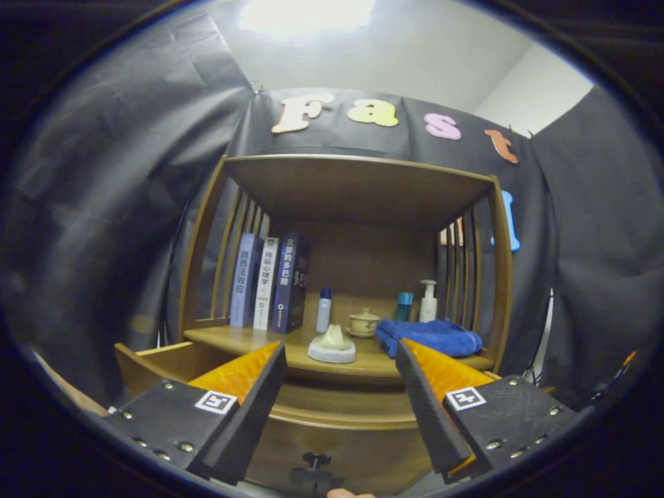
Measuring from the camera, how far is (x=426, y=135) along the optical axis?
2.681ft

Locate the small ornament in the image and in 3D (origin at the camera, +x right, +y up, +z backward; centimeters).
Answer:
[332,344], at (-0.1, -16.6, -31.4)

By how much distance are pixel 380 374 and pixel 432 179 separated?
402 mm

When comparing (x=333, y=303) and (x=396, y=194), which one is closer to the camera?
(x=396, y=194)

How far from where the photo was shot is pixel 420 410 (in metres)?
0.072

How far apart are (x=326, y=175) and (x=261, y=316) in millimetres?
388

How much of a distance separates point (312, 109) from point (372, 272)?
88.4 cm

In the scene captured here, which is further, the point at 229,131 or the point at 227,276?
the point at 229,131

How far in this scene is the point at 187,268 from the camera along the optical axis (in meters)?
0.336

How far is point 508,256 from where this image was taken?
0.972 ft

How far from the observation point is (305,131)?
837mm

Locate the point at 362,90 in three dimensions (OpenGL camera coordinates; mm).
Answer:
(148, 972, -908)

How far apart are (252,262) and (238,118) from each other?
900 mm

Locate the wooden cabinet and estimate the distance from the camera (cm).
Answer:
(352,208), 59.0 cm

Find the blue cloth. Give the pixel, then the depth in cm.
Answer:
(427,337), 33.4 cm

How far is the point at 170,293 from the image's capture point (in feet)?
2.090

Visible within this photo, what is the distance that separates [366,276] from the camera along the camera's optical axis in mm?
668

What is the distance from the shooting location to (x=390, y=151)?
0.786m

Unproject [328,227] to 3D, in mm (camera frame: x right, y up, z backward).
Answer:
(-10, 77, -718)

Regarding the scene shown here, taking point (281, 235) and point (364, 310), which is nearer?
point (364, 310)
